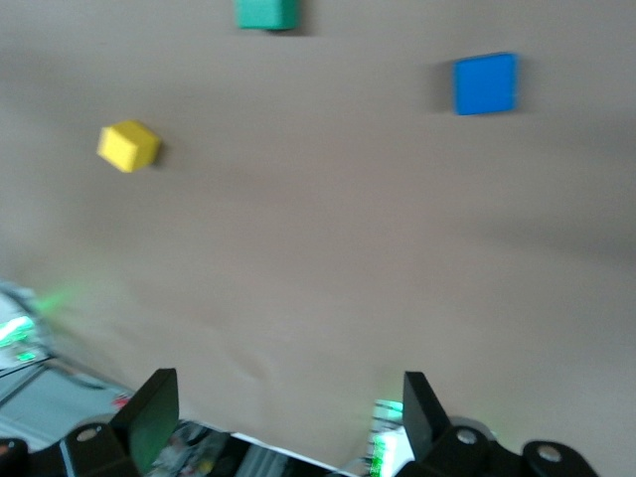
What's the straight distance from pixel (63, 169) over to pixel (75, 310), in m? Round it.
0.37 m

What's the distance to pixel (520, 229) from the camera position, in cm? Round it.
46 cm

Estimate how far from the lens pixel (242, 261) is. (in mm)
628 mm

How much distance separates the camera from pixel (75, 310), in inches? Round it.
34 in

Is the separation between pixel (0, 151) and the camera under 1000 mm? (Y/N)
Y

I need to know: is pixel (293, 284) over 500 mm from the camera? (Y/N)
Y

